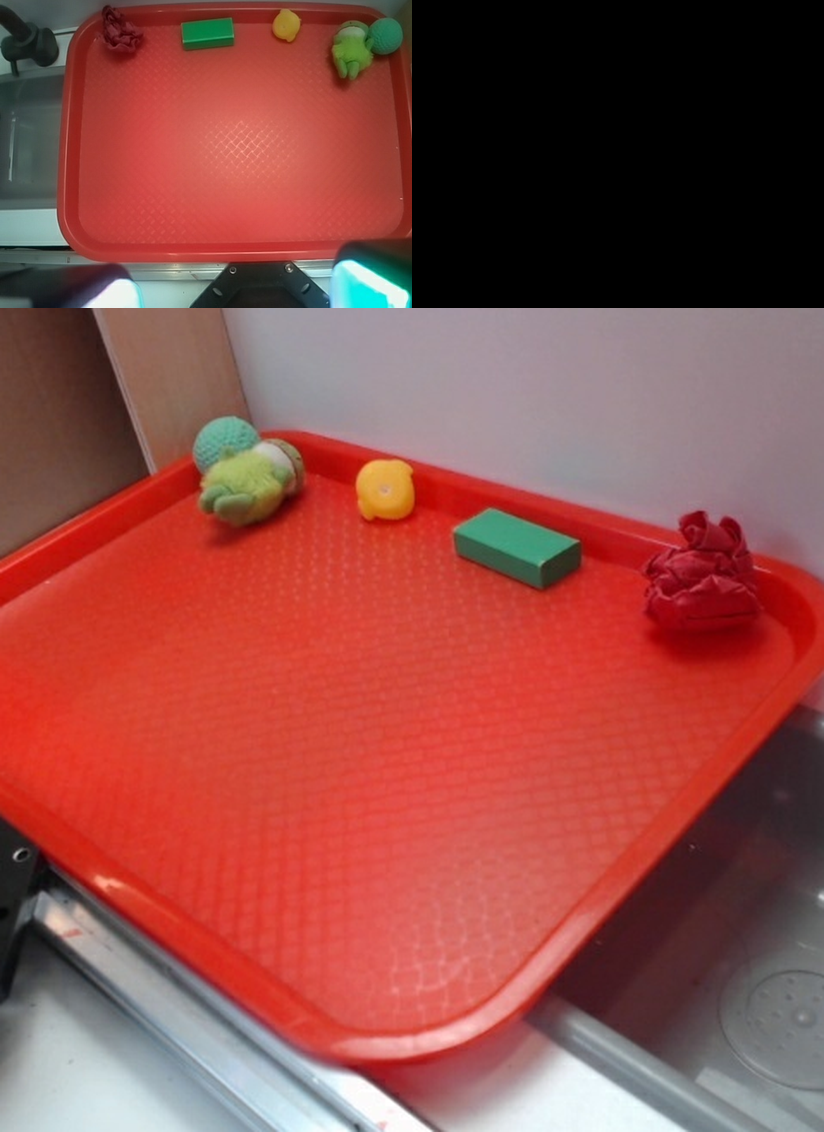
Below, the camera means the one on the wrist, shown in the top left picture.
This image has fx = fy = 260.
- Estimate the physical length of the green rectangular block at pixel (208, 32) from the picture. (Unit: metres)
- About 0.061 m.
- Camera distance of the green rectangular block at pixel (208, 32), in metres?
- About 0.299 m.
- width of the green rectangular block at pixel (208, 32), in metres?
- About 0.034 m.
- Guess how far the crumpled dark crimson paper ball at pixel (118, 30) is from the lens. (Unit: metres)
- About 0.286 m.
